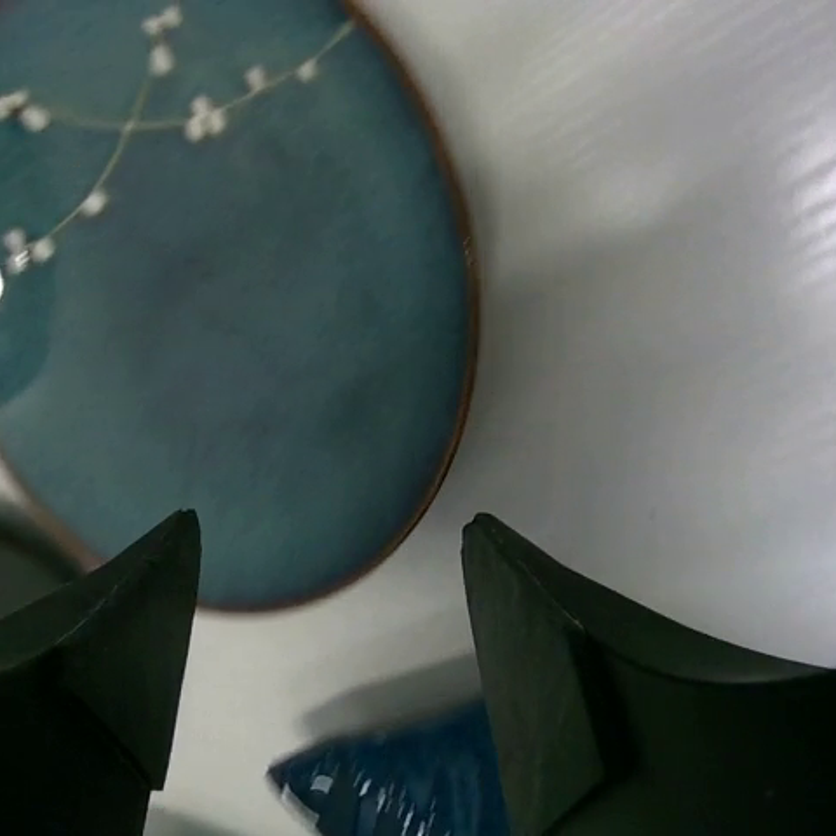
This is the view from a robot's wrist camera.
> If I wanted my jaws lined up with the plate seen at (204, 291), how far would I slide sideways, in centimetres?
Approximately 4.6 centimetres left.
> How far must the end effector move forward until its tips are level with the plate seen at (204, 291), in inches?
Still 4.6 inches.
